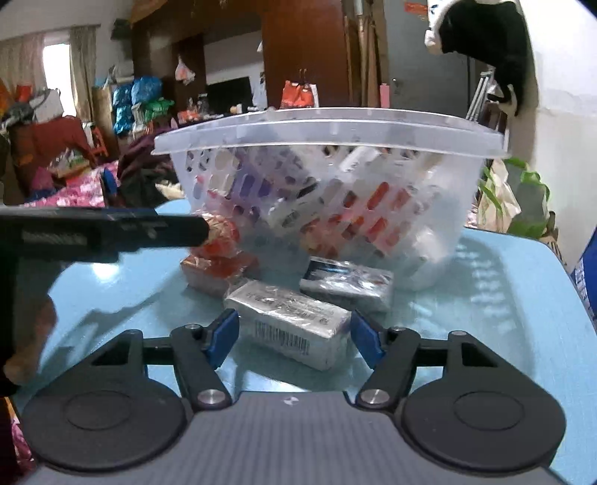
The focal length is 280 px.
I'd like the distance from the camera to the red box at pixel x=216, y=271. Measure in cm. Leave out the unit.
21.5
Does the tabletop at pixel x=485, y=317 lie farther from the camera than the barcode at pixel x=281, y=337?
Yes
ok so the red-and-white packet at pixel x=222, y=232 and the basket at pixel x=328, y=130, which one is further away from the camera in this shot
red-and-white packet
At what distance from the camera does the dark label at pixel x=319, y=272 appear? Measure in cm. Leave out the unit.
19.9
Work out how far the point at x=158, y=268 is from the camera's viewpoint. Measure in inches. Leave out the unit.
10.6
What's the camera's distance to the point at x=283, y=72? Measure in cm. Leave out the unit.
216.9
